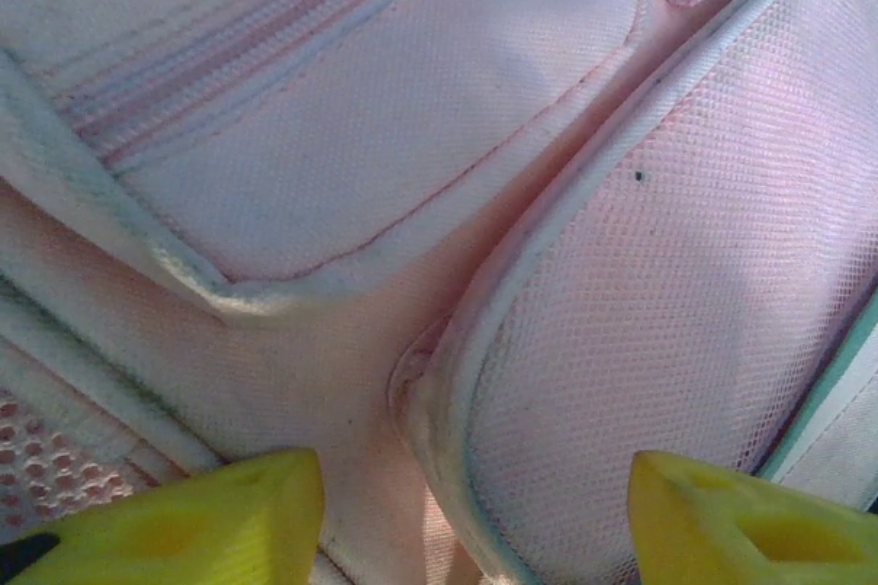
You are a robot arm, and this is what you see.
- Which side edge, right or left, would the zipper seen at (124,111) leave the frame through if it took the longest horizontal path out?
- Right.
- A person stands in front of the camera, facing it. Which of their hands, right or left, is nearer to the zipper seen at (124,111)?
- Right.
